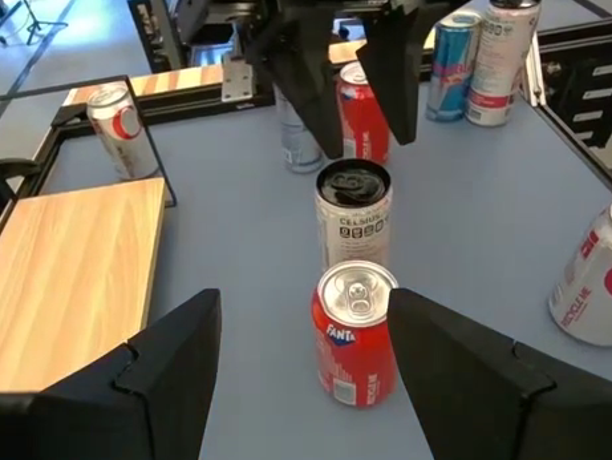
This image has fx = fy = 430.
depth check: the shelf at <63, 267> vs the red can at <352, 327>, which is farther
My answer is the shelf.

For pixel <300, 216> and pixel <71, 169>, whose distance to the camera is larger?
It's pixel <71, 169>.

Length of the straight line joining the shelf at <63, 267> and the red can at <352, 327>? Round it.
I'd say 32 centimeters.

